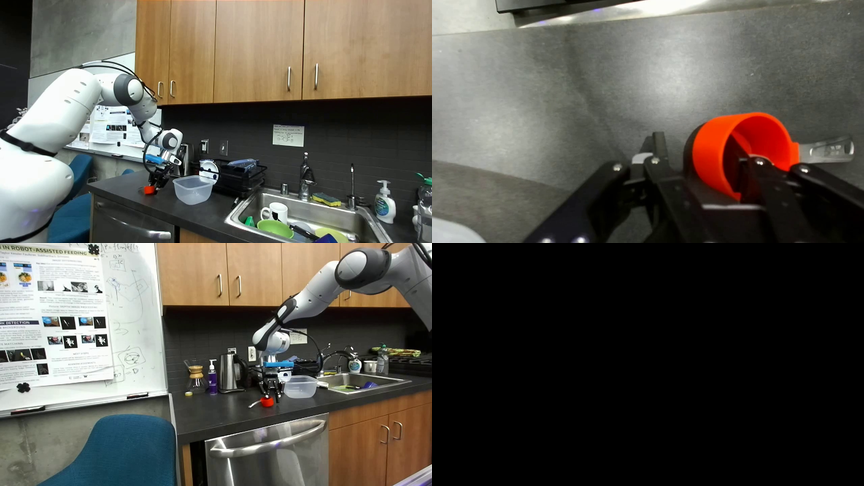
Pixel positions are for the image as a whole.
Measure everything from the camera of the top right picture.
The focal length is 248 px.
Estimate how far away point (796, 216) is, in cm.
8.0
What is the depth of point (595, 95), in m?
0.17
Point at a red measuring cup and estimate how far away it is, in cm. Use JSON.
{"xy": [709, 149], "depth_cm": 14.9}
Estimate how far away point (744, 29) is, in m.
0.19
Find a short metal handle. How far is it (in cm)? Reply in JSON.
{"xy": [827, 150], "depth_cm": 18.7}
